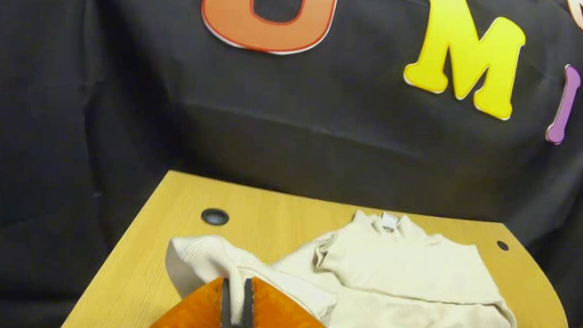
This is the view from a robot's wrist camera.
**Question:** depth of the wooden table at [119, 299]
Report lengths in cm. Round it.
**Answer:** 27 cm

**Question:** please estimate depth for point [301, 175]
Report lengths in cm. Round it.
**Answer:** 65 cm

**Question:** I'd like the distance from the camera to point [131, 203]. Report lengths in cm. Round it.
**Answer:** 67 cm

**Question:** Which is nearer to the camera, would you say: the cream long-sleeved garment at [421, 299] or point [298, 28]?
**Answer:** the cream long-sleeved garment at [421, 299]

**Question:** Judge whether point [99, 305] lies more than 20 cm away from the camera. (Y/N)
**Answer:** Y

